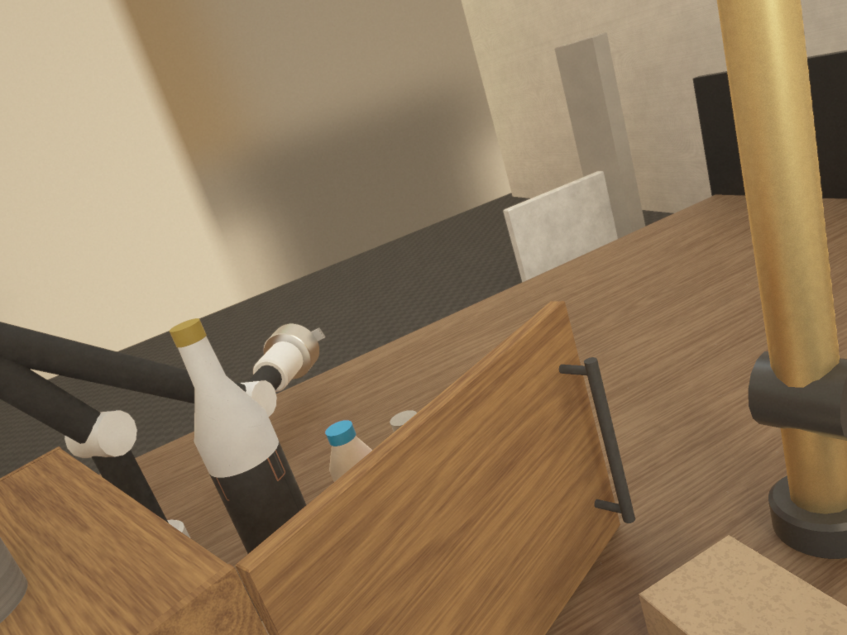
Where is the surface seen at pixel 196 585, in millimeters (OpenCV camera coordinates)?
(-120, 142, 352)

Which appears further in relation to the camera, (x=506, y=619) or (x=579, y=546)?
(x=579, y=546)

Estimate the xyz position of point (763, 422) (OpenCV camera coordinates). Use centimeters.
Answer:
(27.6, 8.5, 54.3)

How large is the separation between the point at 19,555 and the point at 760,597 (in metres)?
0.51

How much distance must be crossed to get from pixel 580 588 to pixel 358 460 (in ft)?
0.82

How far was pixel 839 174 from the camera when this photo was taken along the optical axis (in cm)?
128.4

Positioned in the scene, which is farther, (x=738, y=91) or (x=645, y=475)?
(x=645, y=475)

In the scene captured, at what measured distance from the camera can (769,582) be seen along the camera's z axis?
0.47m

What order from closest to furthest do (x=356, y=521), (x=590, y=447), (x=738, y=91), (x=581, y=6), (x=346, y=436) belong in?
1. (x=356, y=521)
2. (x=738, y=91)
3. (x=590, y=447)
4. (x=346, y=436)
5. (x=581, y=6)

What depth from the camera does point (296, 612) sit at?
0.37 m

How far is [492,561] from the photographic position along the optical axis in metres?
0.50

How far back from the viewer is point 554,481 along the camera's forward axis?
0.56 m

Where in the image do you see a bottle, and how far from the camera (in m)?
[237,444], 0.651 m

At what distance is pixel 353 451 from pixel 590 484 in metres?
0.24

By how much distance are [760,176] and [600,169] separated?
2875 millimetres

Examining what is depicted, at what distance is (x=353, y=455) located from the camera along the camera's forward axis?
0.70 meters

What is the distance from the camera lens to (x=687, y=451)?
724mm

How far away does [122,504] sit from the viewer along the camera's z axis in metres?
0.47
